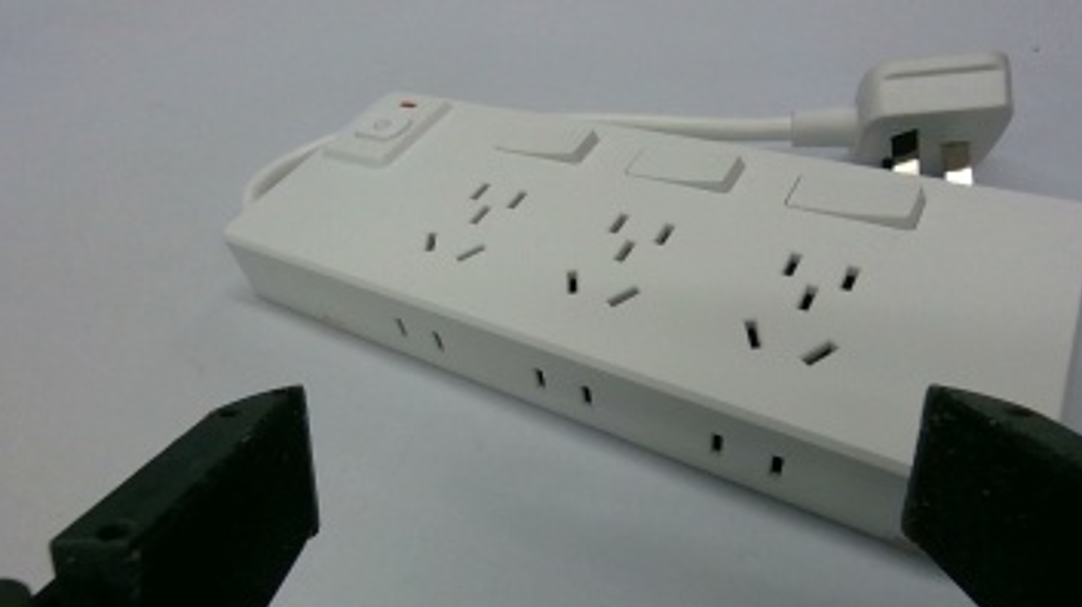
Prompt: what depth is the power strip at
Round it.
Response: About 15 cm

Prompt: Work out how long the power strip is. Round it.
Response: About 20 cm

